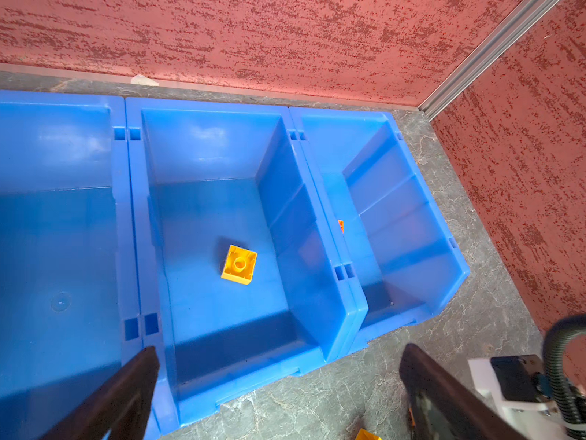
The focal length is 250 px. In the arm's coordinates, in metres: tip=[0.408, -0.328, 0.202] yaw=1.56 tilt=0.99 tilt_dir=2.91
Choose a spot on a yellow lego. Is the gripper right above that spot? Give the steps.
Yellow lego: pixel (239, 268)
Going straight down, the gripper lands at: (217, 359)
Error right in the image ≈ 0.011 m
Error up in the image ≈ 0.083 m
Image right, in the arm's axes = (cos(yaw), sin(yaw)) = (cos(1.56), sin(1.56)) = (0.011, 1.000)
Image up, in the arm's axes = (-sin(yaw), cos(yaw)) = (-1.000, 0.011)
Move = error right × image right + error up × image up = 0.011 × (0.011, 1.000) + 0.083 × (-1.000, 0.011) = (-0.083, 0.012) m
Target = tip + move = (0.408, -0.328) + (-0.083, 0.012) = (0.325, -0.316) m
Length of the move = √((-0.083)² + 0.012²) = 0.084 m
Lined up (within 0.02 m)? 0.084 ≥ 0.02, so no
